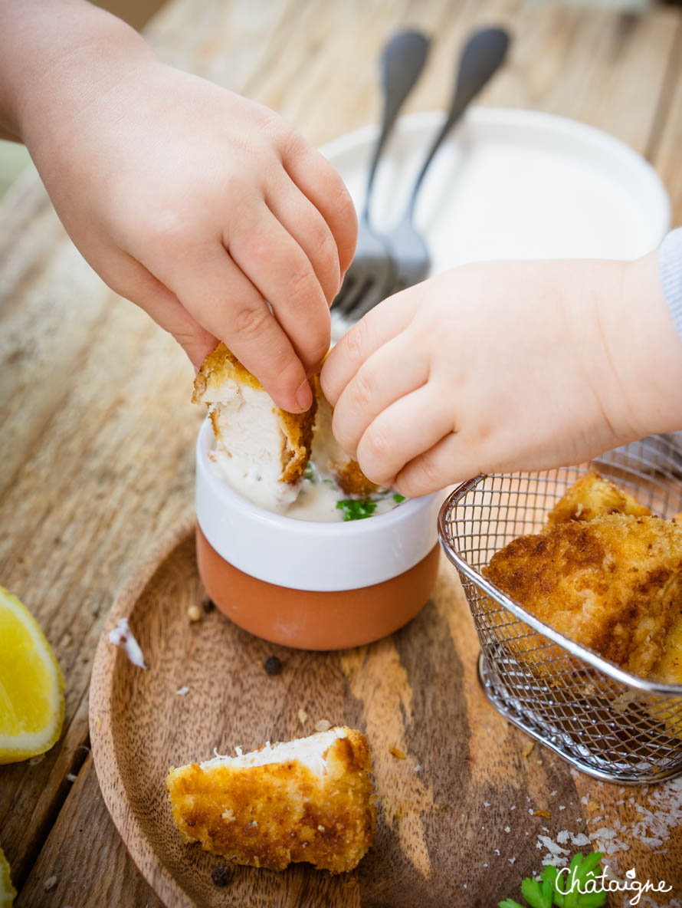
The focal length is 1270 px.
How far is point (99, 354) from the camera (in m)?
0.61
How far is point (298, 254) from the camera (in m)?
0.43
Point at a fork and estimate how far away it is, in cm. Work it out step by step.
Location: (370, 243)
Edges: (354, 309), (408, 31)
Size in the image = √((408 - 354)² + (309 - 31)²) = 283 px
Real size ≈ 14.3 cm
Depth = focal length · real size / size in the image = 1270 · 14.3 / 283 = 64.2 cm
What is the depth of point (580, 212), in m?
0.67
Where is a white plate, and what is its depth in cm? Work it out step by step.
Location: (512, 189)
Edges: (324, 153), (670, 208)
Size in the image = √((670 - 324)² + (208 - 153)²) = 350 px
Real size ≈ 18.8 cm
Depth = focal length · real size / size in the image = 1270 · 18.8 / 350 = 68.2 cm
